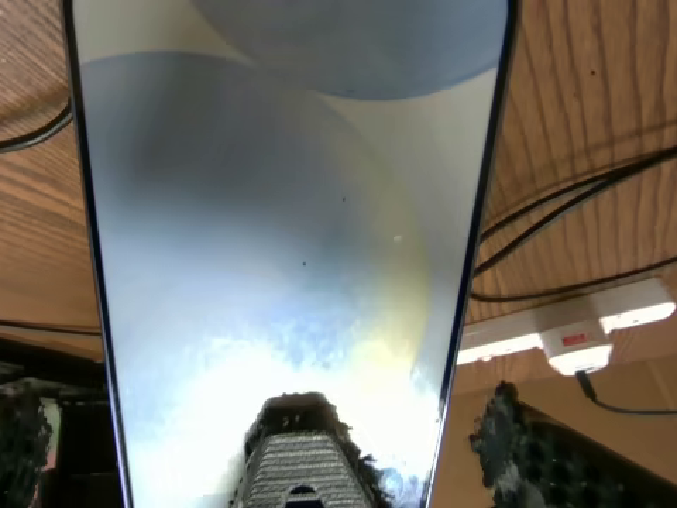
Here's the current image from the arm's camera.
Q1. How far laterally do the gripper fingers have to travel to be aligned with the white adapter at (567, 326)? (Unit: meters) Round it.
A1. right by 0.26 m

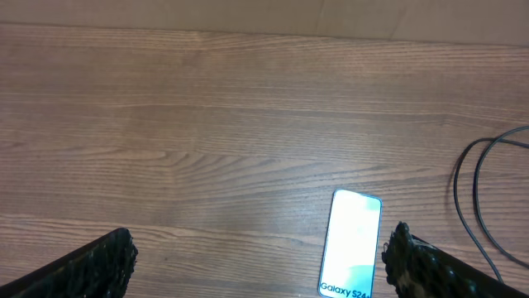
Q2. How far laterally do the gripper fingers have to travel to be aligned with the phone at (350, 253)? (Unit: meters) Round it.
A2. right by 0.13 m

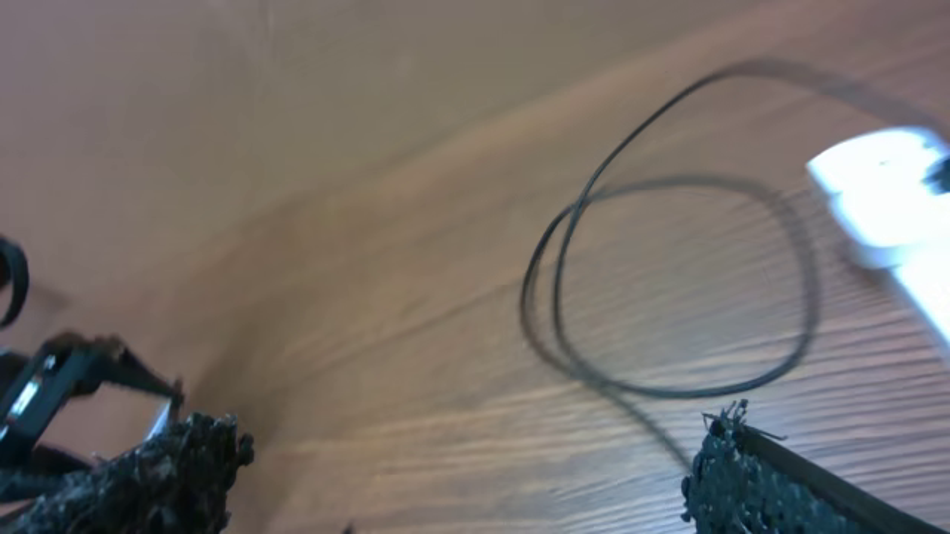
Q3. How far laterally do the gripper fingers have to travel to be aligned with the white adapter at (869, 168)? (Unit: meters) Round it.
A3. right by 0.27 m

